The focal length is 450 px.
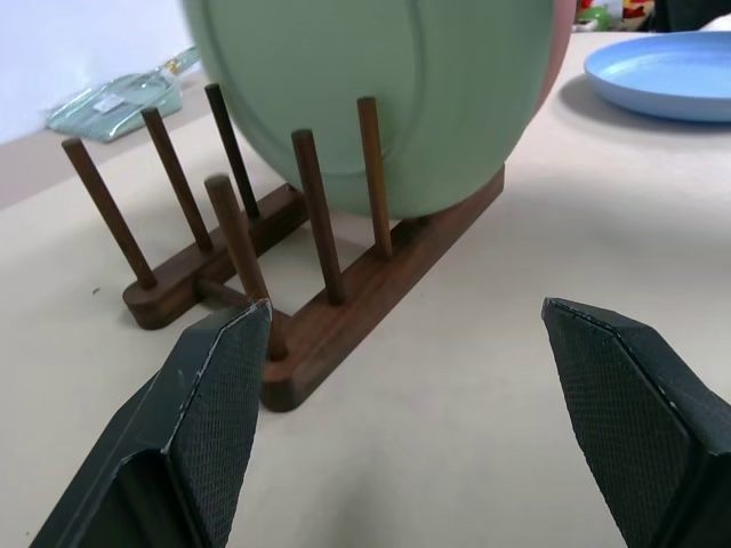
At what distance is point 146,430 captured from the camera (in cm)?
6.0

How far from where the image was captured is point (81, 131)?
51.5cm

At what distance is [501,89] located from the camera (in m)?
0.177

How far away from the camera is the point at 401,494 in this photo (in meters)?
0.154

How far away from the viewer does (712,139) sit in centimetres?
33.0

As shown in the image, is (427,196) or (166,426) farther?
(427,196)

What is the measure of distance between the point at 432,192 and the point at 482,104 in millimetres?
49

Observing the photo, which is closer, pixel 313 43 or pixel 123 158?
pixel 313 43

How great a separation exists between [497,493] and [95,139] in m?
0.544

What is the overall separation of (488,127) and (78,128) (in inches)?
20.45

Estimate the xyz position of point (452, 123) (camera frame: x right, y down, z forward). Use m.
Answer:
(0.036, -0.063, 0.186)

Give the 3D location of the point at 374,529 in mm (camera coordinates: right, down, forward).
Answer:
(3, 82, 146)

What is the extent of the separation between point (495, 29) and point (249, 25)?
11.9 cm

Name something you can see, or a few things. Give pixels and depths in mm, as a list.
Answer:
- wooden dish rack [330,330]: 198 mm
- green plate [457,103]: 180 mm

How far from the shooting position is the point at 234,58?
23.2 cm

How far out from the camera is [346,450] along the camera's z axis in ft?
0.563

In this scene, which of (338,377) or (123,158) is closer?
(338,377)

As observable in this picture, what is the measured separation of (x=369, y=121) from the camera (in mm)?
191
